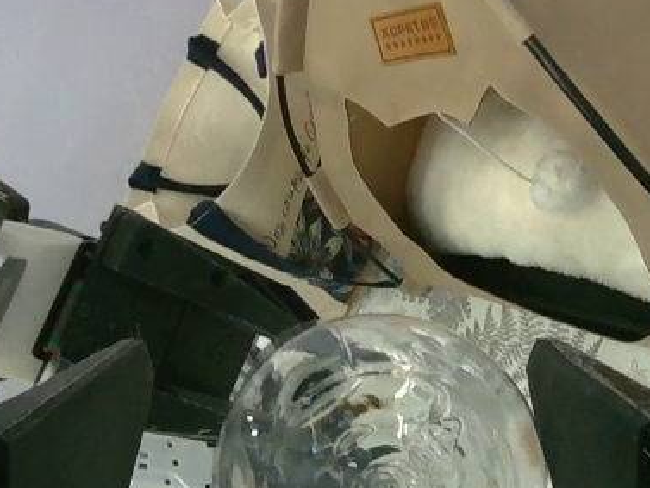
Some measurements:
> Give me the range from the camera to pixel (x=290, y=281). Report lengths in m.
0.732
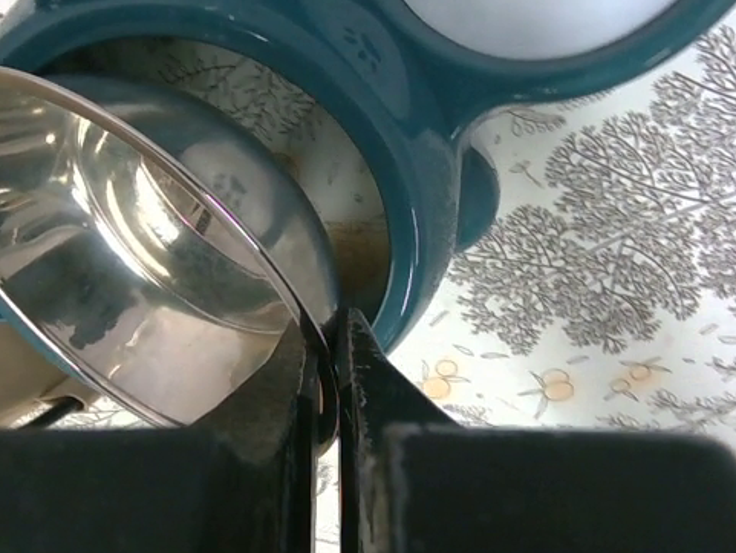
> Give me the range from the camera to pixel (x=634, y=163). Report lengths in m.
0.197
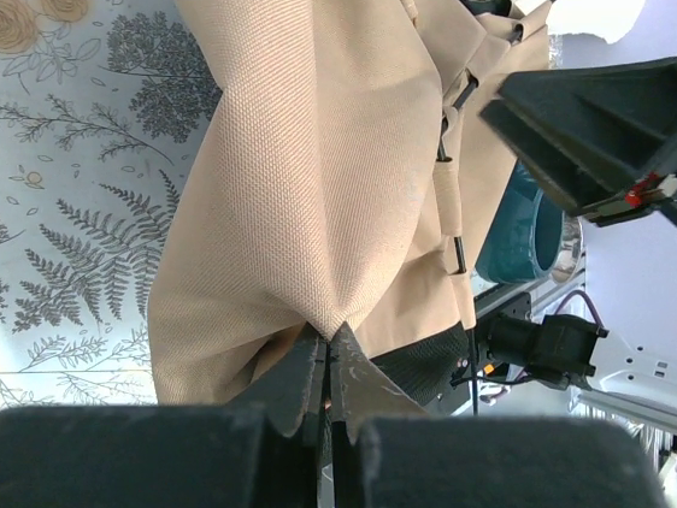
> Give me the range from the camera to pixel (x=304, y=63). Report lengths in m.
0.134
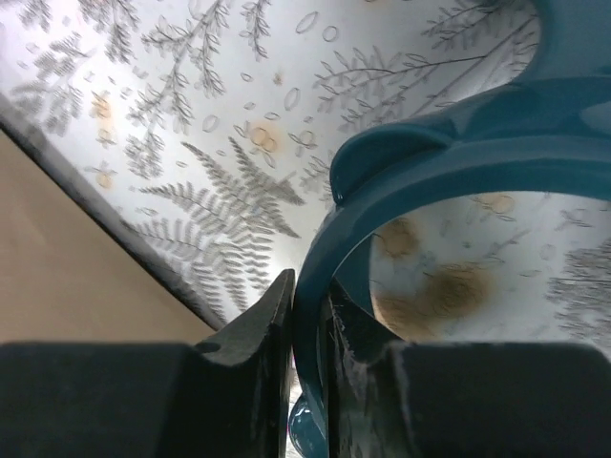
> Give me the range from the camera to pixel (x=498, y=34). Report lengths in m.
0.141
